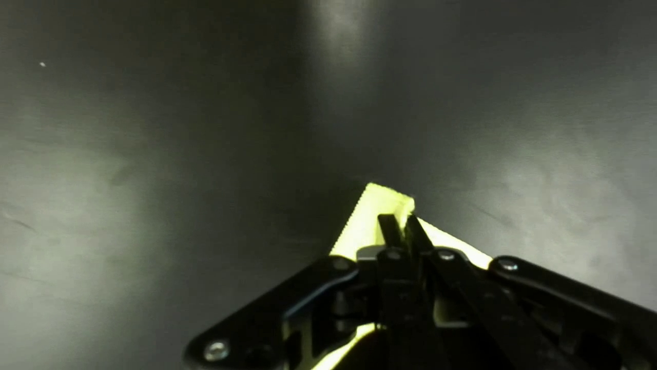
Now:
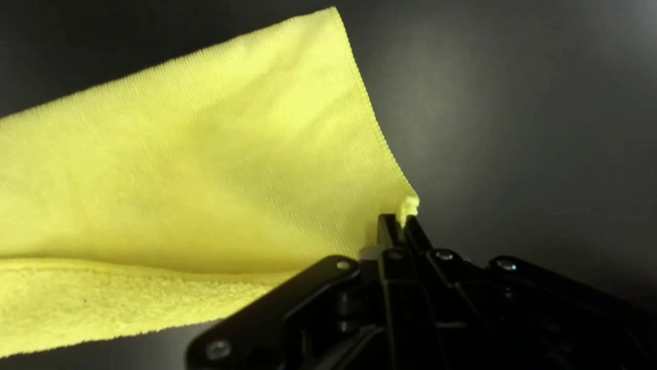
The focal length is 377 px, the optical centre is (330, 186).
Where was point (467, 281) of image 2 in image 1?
on the gripper
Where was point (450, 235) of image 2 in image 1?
out of view
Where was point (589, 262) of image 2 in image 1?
out of view
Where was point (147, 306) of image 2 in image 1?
out of view
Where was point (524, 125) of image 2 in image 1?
out of view
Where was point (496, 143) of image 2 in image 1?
out of view
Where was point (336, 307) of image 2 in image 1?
on the gripper
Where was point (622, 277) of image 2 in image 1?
out of view
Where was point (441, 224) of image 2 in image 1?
out of view
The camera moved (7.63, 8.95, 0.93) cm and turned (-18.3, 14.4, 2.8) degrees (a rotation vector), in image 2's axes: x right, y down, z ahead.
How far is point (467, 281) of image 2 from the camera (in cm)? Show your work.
Same point in image 1: it moves with the camera, so can't triangulate
Depth ≈ 10.6 cm
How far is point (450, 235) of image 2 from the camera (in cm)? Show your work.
Same point in image 1: out of view, so can't triangulate
Depth ≈ 31.2 cm
